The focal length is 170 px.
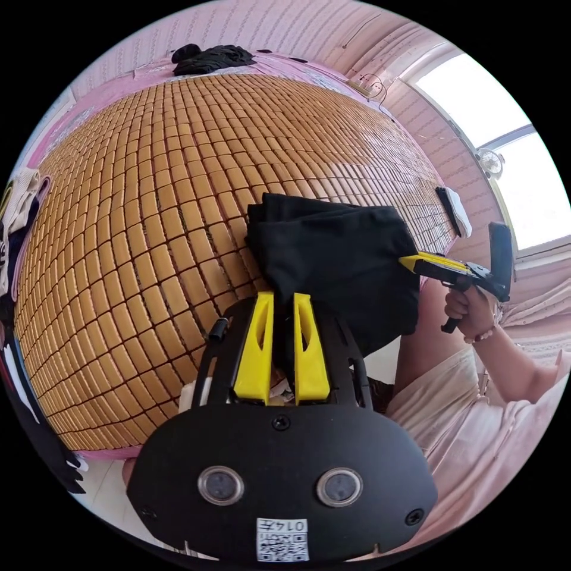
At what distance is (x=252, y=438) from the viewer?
4.0cm

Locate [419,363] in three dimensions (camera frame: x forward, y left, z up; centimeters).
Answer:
(27.0, -28.0, -15.3)

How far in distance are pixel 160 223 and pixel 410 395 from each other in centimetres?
47.7

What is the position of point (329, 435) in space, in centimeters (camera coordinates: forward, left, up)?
(4.1, -1.4, -4.7)

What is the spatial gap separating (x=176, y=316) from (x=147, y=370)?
7.2cm

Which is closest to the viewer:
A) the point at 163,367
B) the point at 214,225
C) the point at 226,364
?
the point at 226,364

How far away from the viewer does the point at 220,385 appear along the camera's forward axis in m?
0.061

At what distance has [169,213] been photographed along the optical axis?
0.158 meters

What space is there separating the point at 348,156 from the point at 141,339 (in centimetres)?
50.2

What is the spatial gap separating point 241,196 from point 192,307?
0.150m

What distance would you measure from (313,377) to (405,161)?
0.821 meters

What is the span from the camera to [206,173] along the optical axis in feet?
0.598

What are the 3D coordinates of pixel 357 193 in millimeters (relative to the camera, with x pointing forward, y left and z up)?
(280, -136, 192)

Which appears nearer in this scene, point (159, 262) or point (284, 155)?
point (159, 262)

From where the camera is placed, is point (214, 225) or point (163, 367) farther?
point (214, 225)

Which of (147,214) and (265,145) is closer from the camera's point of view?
(147,214)

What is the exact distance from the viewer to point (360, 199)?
0.280 m

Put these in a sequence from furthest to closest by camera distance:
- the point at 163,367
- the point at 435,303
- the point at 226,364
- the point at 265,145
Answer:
the point at 435,303 > the point at 265,145 > the point at 163,367 > the point at 226,364

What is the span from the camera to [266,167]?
0.214 metres

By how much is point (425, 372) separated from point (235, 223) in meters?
0.423

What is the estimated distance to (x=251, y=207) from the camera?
6.88 inches

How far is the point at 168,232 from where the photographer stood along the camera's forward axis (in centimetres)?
15.6

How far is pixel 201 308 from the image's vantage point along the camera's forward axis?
0.538 ft
